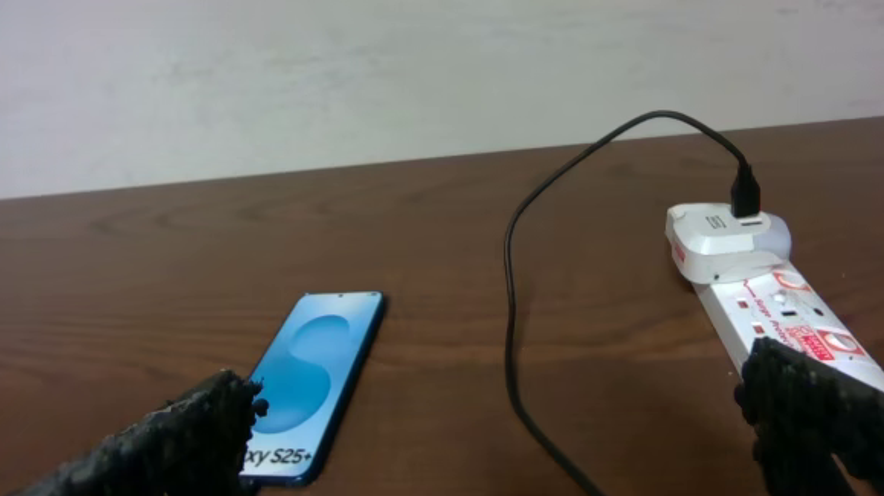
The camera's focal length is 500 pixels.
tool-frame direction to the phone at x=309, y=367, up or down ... down
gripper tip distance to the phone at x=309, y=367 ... 11 in
